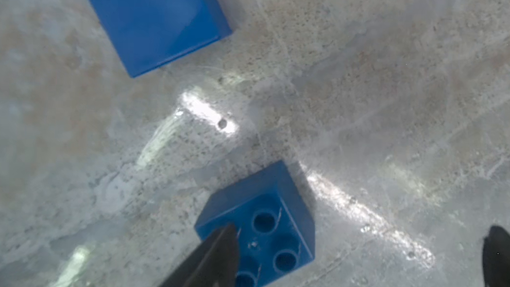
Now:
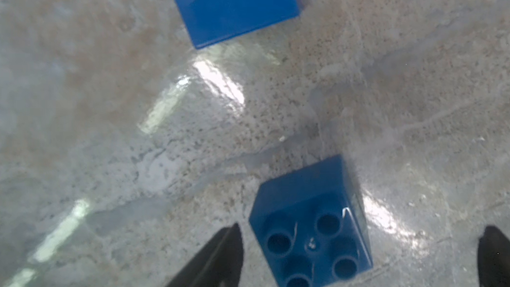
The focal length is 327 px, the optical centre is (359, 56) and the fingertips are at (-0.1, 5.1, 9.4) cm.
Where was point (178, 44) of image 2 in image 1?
[121, 76]
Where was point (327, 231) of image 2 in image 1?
[263, 228]
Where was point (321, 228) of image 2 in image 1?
[258, 226]
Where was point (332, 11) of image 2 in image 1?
[259, 32]
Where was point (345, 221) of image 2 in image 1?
[282, 218]
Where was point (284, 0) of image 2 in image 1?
[205, 28]
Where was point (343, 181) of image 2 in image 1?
[284, 184]
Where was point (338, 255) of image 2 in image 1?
[278, 250]
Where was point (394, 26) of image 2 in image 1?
[317, 40]
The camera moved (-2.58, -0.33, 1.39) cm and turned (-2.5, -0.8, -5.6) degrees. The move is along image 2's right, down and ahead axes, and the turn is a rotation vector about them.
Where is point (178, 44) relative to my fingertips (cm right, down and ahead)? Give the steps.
Match in image 1: (121, 76)
Lens distortion: small
Without the rotation = (121, 76) rotated by (2.5, 0.8, 5.6) degrees = (128, 39)
Shift in x = 128 - 178 = -50 px
Pixels from centre = 128 - 359 = -231 px
Depth = (focal length × move right - pixels from centre × move ahead) / shift = (327 × (-2.58) - (-231) × 1.39) / (-50) = (-843.66 - (-321.09)) / (-50) = -522.57 / (-50) = 10.5 cm
Right of the camera = (x - centre x) × depth / focal length = (178 - 359) × 10.5 / 327 = -5.8 cm
Down from the camera = (y - centre y) × depth / focal length = (44 - 56) × 10.5 / 327 = -0.4 cm
From the fingertips = (right, down, depth) - fingertips = (-5.8, -0.4, 10.5) - (-0.1, 5.1, 9.4) = (-5.7, -5.5, 1.1) cm
Between the fingers? no
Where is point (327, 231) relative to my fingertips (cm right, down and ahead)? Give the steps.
Match in image 1: (263, 228)
Lens distortion: small
Without the rotation = (263, 228) rotated by (2.5, 0.8, 5.6) degrees = (255, 200)
Shift in x = 255 - 327 = -72 px
Pixels from centre = 255 - 359 = -104 px
Depth = (focal length × move right - pixels from centre × move ahead) / shift = (327 × (-2.58) - (-104) × 1.39) / (-72) = (-843.66 - (-144.56)) / (-72) = -699.1 / (-72) = 9.7 cm
Right of the camera ≈ -0.9 cm
Down from the camera ≈ 4.8 cm
From the fingertips = (right, down, depth) - fingertips = (-0.9, 4.8, 9.7) - (-0.1, 5.1, 9.4) = (-0.8, -0.3, 0.3) cm
Between the fingers? yes
